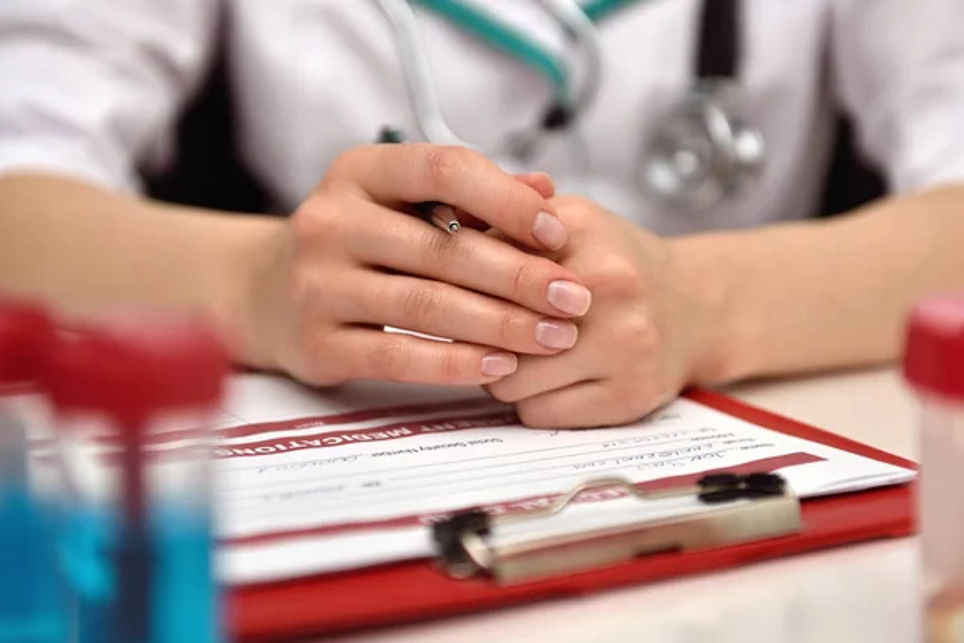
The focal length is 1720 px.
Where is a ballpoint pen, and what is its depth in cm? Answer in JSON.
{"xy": [424, 208], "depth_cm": 54.4}
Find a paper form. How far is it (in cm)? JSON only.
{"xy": [447, 466], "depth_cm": 49.4}
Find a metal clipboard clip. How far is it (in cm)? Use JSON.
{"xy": [616, 540], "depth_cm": 43.3}
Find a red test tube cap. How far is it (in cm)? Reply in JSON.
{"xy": [138, 368], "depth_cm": 34.5}
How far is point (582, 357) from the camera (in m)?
0.536
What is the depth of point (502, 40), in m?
0.753
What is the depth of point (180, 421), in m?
0.352
